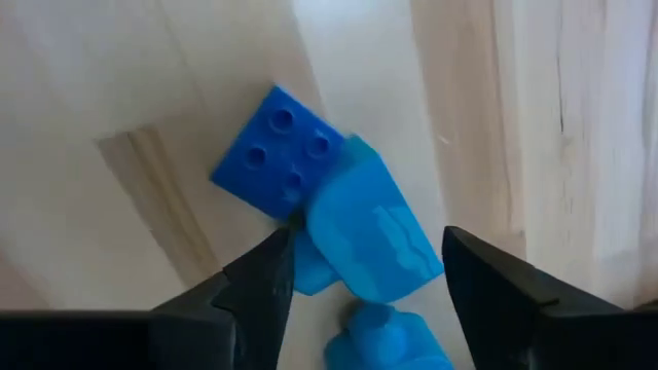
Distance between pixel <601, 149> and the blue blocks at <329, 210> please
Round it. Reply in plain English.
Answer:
Straight-line distance, pixel <601, 149> to the blue blocks at <329, 210>: 15 cm.
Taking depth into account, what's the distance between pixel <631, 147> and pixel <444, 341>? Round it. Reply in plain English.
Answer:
In the real scene, pixel <631, 147> and pixel <444, 341> are separated by 15 cm, point to point.
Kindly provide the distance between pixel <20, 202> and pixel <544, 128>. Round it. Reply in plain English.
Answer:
The straight-line distance between pixel <20, 202> and pixel <544, 128> is 23 cm.
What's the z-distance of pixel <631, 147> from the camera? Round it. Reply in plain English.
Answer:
The depth of pixel <631, 147> is 18 cm.
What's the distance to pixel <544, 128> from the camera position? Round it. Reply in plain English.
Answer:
The distance from the camera to pixel <544, 128> is 16 cm.
